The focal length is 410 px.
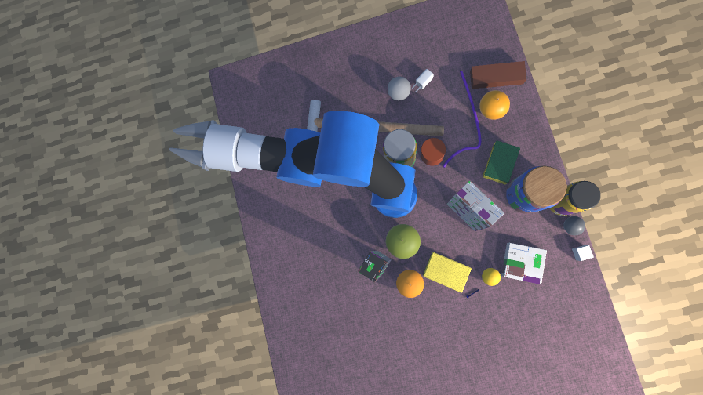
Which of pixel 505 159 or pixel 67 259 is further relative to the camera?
pixel 67 259

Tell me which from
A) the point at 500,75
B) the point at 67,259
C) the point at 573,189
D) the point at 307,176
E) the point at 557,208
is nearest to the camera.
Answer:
the point at 307,176

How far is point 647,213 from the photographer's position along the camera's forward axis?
1.77 meters

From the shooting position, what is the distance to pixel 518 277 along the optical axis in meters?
0.91

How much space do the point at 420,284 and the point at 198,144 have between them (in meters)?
1.57

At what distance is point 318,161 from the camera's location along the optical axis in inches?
21.80

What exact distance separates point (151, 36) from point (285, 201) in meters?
1.73

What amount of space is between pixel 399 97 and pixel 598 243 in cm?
132.1

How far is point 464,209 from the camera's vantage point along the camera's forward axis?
2.797ft

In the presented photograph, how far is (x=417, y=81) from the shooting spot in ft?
3.27

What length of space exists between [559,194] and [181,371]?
6.131 ft

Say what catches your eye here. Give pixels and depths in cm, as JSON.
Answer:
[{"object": "box", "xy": [475, 208], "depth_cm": 78.8}, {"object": "jar", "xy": [537, 190], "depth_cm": 81.6}, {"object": "ball", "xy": [574, 226], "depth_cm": 89.0}, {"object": "block", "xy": [498, 74], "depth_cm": 96.7}]

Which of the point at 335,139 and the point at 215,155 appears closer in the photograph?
the point at 335,139

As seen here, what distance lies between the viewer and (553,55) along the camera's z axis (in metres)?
1.91

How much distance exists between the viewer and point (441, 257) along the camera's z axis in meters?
0.93

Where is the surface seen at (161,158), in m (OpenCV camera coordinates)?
(-0.982, -0.200, 2.105)

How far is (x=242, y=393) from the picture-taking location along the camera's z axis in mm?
1896

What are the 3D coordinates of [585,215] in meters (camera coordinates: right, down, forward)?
(1.033, 0.078, 1.799)
